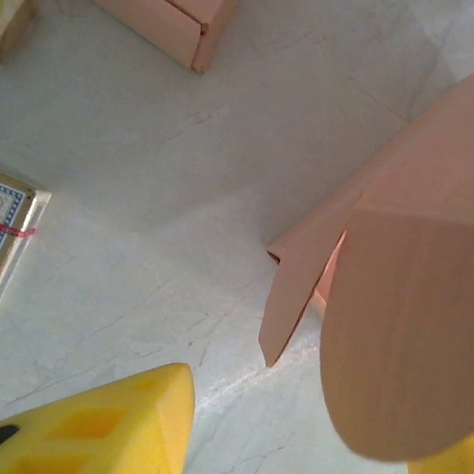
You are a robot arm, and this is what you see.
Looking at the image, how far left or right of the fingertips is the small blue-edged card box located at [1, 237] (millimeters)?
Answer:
left 113 mm
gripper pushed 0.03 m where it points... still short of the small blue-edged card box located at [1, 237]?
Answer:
yep
